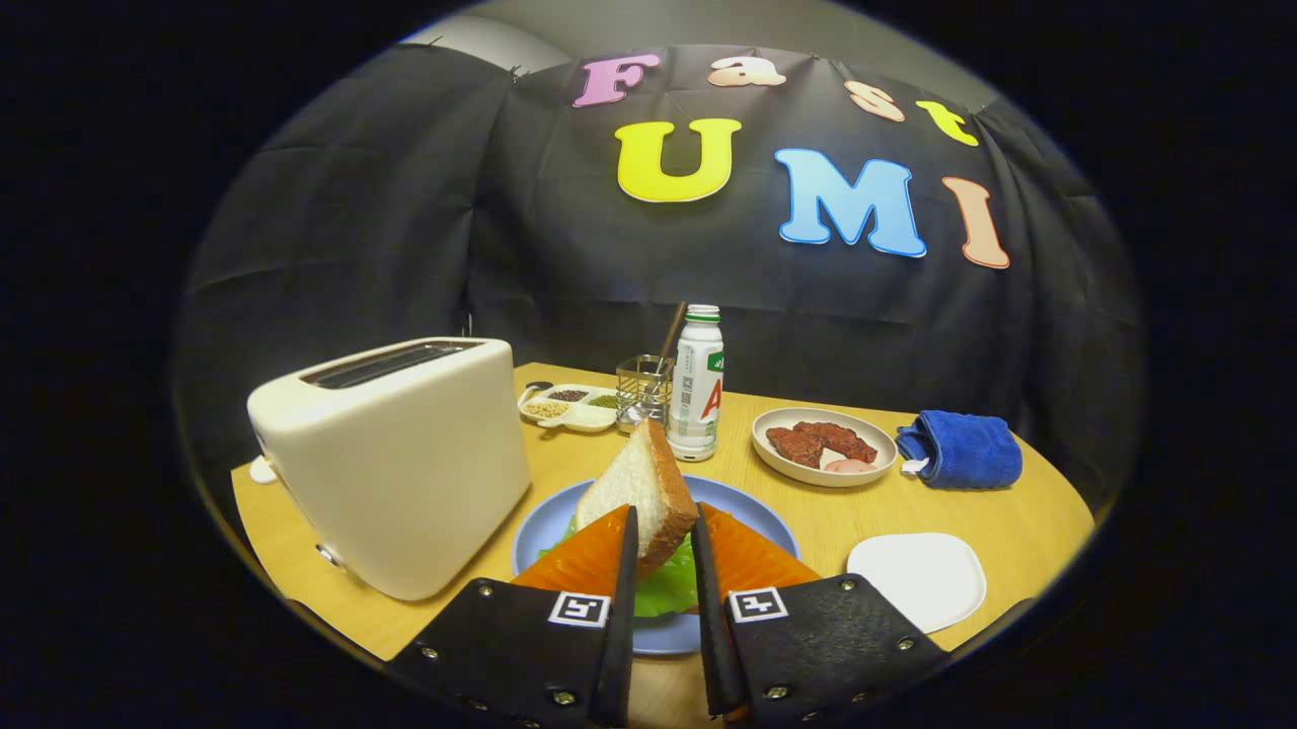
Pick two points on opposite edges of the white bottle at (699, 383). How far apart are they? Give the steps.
True size ~ 5.7 cm
Endpoints: (672, 380), (722, 386)
Apparent size = sqrt((722 - 672)**2 + (386 - 380)**2) = 50 px
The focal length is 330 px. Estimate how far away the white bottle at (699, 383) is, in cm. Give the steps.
Depth = focal length * true size / apparent size = 330 * 5.7 / 50 = 37.6 cm
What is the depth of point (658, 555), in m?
0.12
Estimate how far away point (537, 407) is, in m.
0.48
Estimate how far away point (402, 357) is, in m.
0.21
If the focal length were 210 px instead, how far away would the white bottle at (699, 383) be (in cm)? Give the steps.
Depth = focal length * true size / apparent size = 210 * 5.7 / 50 = 23.9 cm
